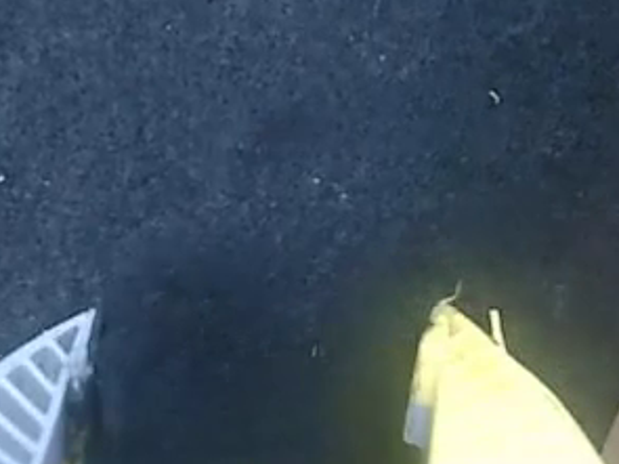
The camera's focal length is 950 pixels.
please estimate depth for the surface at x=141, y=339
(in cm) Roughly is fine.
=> Approximately 14 centimeters
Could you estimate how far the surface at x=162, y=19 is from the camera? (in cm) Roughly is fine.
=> Approximately 14 centimeters
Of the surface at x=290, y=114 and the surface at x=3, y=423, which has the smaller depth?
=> The surface at x=3, y=423
